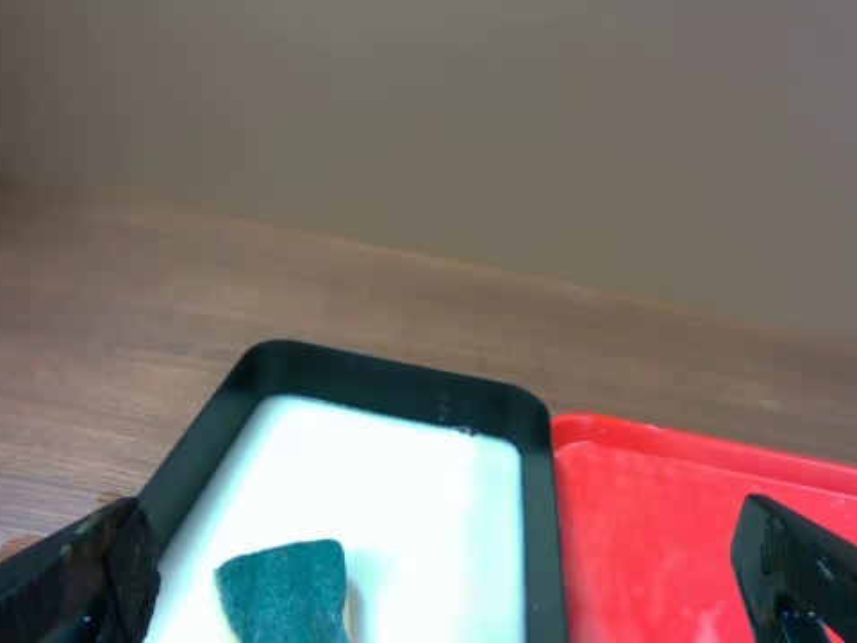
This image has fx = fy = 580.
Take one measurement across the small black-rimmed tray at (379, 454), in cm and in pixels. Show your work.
Actual span: about 19.9 cm
Edges: (141, 493), (554, 489)
Span in pixels = sqrt((554 - 141)^2 + (493 - 489)^2) = 413 px
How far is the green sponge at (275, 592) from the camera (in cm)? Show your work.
Actual span: about 5.0 cm
Edges: (220, 594), (345, 590)
Span in pixels = sqrt((345 - 220)^2 + (594 - 590)^2) = 125 px
Distance = focal length * actual span / span in pixels = 580 * 5.0 / 125 = 23.2 cm
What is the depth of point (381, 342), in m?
0.467
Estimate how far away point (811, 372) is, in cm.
54.3
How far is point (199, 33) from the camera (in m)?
0.537
